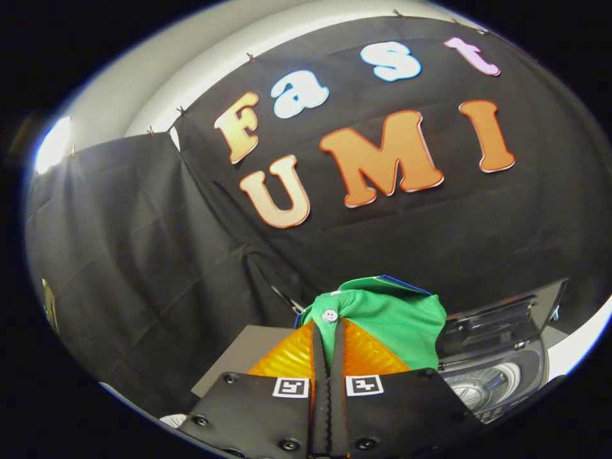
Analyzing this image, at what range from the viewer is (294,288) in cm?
101.2

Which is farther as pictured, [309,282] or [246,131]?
[309,282]

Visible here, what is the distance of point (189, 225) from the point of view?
889 millimetres

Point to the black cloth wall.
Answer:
(125, 255)

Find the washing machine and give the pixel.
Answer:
(498, 376)

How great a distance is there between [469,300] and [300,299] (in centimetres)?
86.1

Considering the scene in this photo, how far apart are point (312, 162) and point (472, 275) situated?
2.819 ft

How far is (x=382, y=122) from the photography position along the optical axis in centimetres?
57.0

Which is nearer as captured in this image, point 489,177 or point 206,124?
point 489,177

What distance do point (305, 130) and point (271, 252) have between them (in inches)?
25.30

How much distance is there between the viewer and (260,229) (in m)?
0.932

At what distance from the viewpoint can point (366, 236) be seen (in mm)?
769

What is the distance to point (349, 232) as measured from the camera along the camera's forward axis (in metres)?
0.789

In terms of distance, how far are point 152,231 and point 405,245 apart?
108.2 cm

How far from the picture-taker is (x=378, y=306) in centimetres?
14.4

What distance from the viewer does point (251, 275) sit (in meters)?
0.977

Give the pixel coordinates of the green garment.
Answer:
(389, 322)

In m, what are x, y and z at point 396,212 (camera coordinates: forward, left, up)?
(0.690, -0.324, 0.071)

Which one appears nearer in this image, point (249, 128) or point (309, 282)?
point (249, 128)

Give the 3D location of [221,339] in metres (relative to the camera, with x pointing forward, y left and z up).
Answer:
(0.791, 0.427, -0.599)
